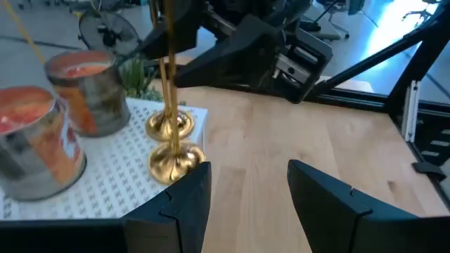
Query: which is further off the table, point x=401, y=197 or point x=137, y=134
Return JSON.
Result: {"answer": "point x=137, y=134"}
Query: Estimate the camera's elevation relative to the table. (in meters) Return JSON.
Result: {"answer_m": 0.349}
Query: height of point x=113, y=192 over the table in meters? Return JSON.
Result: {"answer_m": 0.136}
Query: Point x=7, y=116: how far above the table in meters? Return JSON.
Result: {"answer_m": 0.211}
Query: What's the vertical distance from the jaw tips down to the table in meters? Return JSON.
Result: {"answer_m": 0.263}
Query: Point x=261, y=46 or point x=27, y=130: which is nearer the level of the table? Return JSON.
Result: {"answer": "point x=27, y=130"}
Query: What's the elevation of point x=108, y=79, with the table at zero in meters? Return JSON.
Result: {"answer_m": 0.209}
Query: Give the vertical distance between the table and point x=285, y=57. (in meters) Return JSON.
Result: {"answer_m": 0.274}
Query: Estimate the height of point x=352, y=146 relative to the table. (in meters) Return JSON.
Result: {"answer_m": 0.000}
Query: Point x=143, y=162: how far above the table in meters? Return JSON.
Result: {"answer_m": 0.135}
